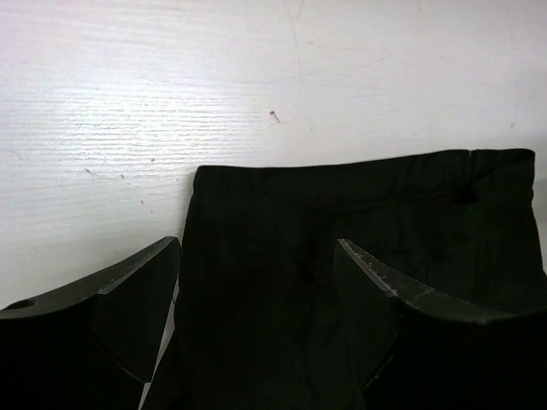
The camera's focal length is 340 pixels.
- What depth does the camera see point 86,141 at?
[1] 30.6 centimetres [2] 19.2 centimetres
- [2] 19.2 centimetres
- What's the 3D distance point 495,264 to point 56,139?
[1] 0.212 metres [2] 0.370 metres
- [2] 0.370 metres
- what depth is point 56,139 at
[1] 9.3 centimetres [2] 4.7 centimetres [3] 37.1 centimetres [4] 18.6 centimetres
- [4] 18.6 centimetres
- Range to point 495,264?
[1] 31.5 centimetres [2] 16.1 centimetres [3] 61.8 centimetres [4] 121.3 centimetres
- [1] 31.5 centimetres
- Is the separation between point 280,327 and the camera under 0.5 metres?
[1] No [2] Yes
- [2] Yes
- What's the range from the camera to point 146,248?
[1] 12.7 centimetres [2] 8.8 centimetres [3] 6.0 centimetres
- [1] 12.7 centimetres
